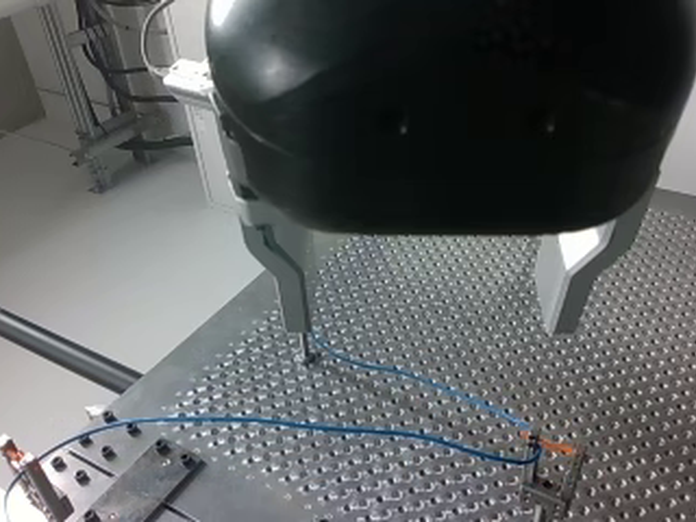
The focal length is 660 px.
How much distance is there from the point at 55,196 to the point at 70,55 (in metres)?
0.518

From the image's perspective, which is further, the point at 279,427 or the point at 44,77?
the point at 44,77

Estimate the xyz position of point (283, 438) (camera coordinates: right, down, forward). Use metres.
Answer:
(-0.059, 0.163, 0.609)

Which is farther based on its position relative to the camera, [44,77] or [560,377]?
[44,77]

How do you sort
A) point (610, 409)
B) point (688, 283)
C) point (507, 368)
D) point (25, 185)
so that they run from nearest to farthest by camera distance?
point (610, 409)
point (507, 368)
point (688, 283)
point (25, 185)

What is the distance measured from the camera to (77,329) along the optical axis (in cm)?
182.7

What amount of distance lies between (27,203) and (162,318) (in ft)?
2.920

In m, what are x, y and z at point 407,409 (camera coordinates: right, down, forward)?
(0.057, 0.143, 0.627)

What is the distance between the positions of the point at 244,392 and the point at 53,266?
1.620m

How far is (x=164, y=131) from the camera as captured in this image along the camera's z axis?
253.4cm

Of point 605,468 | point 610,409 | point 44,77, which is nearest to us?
point 605,468

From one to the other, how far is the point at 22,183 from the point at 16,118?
48.9 centimetres

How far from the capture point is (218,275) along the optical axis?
6.496 feet

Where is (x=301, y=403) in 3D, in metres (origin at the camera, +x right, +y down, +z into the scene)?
(-0.045, 0.138, 0.642)

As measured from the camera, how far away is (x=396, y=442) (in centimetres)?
59.8

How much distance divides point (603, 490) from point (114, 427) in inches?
17.46

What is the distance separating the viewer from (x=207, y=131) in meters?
2.073

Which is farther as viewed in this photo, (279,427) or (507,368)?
(507,368)

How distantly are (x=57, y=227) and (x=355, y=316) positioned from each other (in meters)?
1.787

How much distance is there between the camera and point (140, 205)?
231.5 centimetres

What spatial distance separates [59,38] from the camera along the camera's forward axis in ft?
6.866

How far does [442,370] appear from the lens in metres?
0.666

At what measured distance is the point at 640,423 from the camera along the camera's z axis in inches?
23.61
